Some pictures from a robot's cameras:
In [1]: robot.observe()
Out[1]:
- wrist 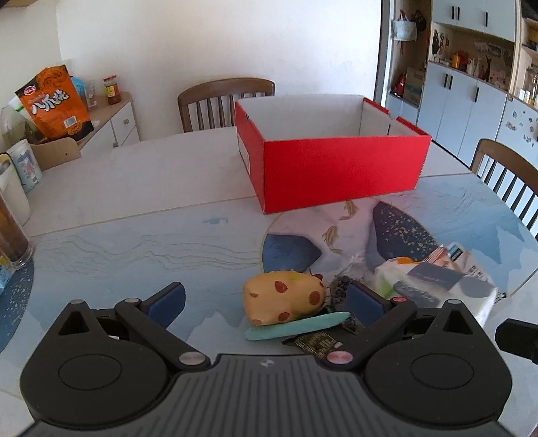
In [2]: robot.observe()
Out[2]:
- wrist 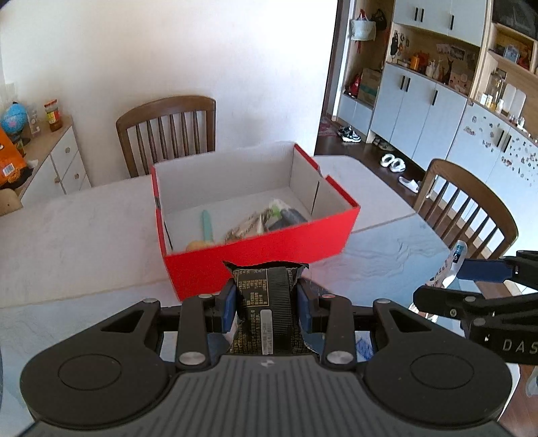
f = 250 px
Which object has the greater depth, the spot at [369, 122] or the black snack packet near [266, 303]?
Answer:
spot at [369, 122]
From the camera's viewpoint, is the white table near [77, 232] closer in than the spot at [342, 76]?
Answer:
Yes
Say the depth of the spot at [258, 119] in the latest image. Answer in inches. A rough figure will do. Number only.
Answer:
48
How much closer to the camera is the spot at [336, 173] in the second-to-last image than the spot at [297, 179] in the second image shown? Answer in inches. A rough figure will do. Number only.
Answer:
7
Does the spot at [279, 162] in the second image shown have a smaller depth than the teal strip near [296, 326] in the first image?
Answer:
No
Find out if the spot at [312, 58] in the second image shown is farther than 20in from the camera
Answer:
Yes
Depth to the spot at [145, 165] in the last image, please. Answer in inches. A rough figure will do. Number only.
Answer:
41
